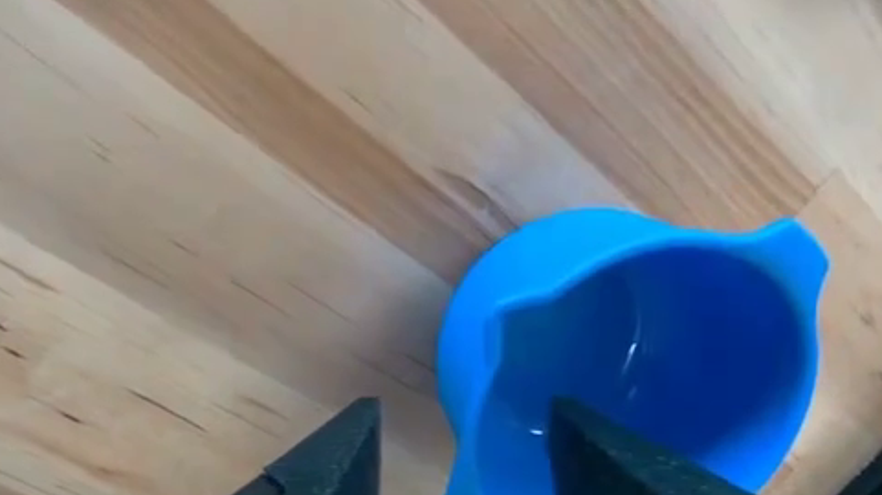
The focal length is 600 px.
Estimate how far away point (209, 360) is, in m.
0.141
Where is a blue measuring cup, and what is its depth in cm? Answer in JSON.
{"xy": [639, 316], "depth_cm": 15.9}
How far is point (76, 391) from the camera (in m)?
0.137
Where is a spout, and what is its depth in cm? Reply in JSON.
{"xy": [782, 246], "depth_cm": 10.8}
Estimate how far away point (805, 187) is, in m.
0.159
